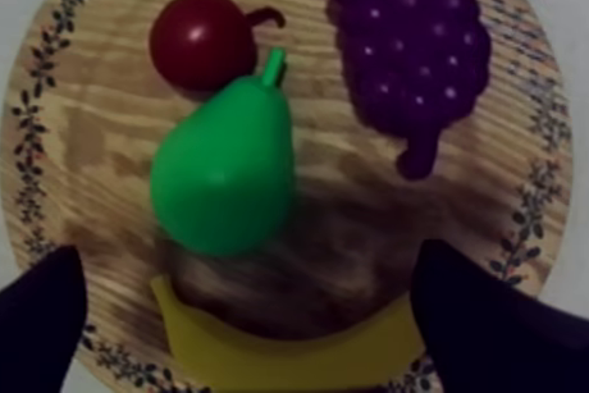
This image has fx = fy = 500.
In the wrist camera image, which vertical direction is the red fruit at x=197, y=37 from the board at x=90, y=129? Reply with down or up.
up
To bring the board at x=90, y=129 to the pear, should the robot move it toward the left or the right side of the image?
right
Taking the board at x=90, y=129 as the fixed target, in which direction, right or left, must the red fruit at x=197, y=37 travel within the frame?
left
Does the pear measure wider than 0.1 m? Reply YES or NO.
NO
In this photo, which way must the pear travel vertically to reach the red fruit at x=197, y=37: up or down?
up
